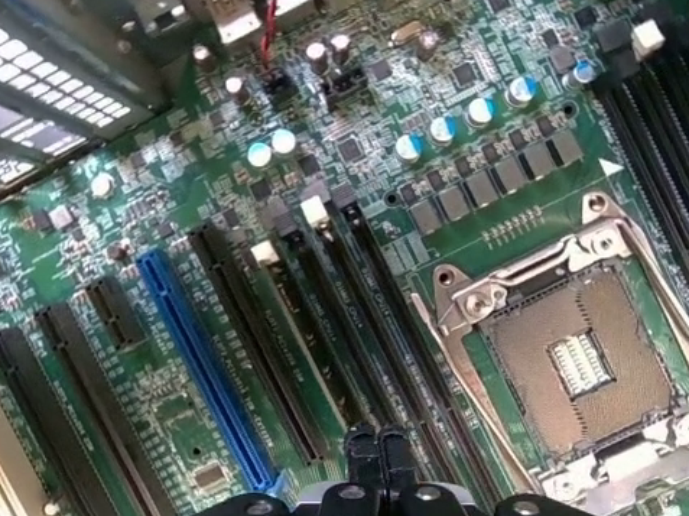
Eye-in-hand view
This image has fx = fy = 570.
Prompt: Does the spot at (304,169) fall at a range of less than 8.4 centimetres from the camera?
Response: nope

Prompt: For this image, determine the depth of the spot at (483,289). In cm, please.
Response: About 19.1 centimetres.

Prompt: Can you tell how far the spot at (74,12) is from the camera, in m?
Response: Somewhere near 0.145 metres.

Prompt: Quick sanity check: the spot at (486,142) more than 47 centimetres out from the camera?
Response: nope

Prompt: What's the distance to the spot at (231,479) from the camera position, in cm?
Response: The camera is 19.9 centimetres from the spot at (231,479).

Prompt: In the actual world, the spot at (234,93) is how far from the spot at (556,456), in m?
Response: Roughly 0.163 metres in a straight line.

